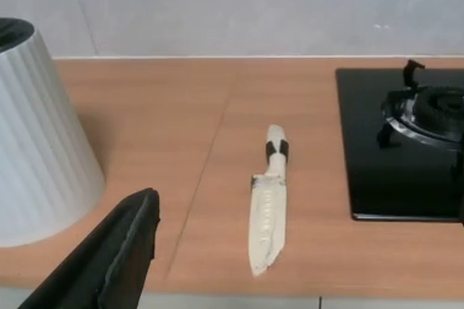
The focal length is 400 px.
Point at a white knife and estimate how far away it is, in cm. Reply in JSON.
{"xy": [269, 199], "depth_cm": 46.7}
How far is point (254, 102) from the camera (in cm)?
65.9
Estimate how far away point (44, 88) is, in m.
0.389
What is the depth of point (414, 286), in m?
0.396
